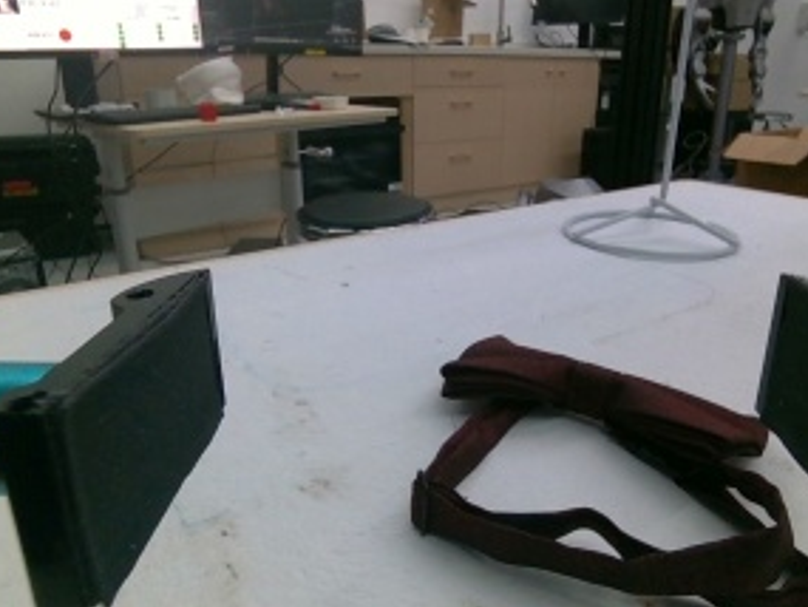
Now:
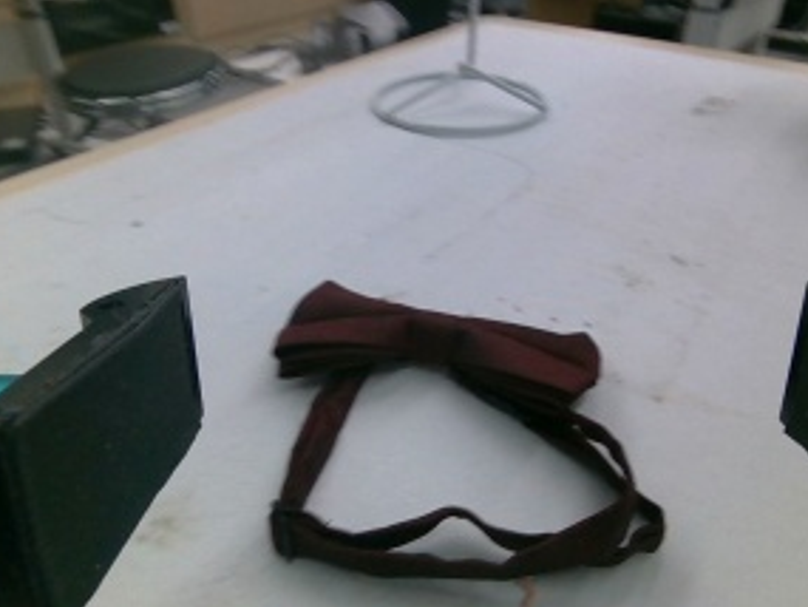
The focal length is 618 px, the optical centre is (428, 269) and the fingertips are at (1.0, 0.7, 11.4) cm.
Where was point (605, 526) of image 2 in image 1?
[752, 551]
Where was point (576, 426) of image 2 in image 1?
[732, 488]
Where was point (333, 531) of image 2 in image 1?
[468, 505]
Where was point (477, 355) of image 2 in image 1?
[634, 403]
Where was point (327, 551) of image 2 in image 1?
[458, 521]
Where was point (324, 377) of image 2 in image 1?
[484, 403]
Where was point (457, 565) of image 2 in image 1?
[580, 552]
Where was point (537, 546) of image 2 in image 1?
[667, 554]
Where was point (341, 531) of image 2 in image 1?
[476, 507]
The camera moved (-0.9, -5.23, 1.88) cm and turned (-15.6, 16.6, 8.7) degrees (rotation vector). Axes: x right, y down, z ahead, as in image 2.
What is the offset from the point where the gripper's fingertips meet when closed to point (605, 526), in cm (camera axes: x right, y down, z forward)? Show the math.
Match in image 1: (752, 551)
Lens distortion: small
With the camera's turn undone = (752, 551) rotated by (15.6, -16.6, -8.7) degrees = (555, 318)
Disparity in y = 318 - 526 = -208 px
Pixels from centre = 318 - 269 = 49 px
Depth = (focal length * move down - pixels from centre * move ahead) / disparity = (618 * (-5.23) - 49 * 1.88) / (-208) = (-3232.14 - 92.12) / (-208) = -3324.26 / (-208) = 16.0 cm
Right of the camera = (x - centre x) * depth / focal length = (605 - 428) * 16.0 / 618 = 4.6 cm
Down from the camera = (y - centre y) * depth / focal length = (526 - 269) * 16.0 / 618 = 6.7 cm
From the fingertips = (right, down, depth) - fingertips = (4.6, 6.7, 16.0) - (1.0, 0.7, 11.4) = (3.6, 6.0, 4.6) cm
Between the fingers? no
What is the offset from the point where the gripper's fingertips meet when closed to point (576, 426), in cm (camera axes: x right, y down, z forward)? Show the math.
Match in image 1: (732, 488)
Lens distortion: small
With the camera's turn undone = (732, 488) rotated by (15.6, -16.6, -8.7) degrees = (537, 271)
Disparity in y = 271 - 426 = -155 px
Pixels from centre = 271 - 269 = 2 px
Depth = (focal length * move down - pixels from centre * move ahead) / disparity = (618 * (-5.23) - 2 * 1.88) / (-155) = (-3232.14 - 3.76) / (-155) = -3235.9 / (-155) = 20.9 cm
Right of the camera = (x - centre x) * depth / focal length = (576 - 428) * 20.9 / 618 = 5.0 cm
Down from the camera = (y - centre y) * depth / focal length = (426 - 269) * 20.9 / 618 = 5.3 cm
From the fingertips = (right, down, depth) - fingertips = (5.0, 5.3, 20.9) - (1.0, 0.7, 11.4) = (4.0, 4.6, 9.5) cm
Between the fingers? no
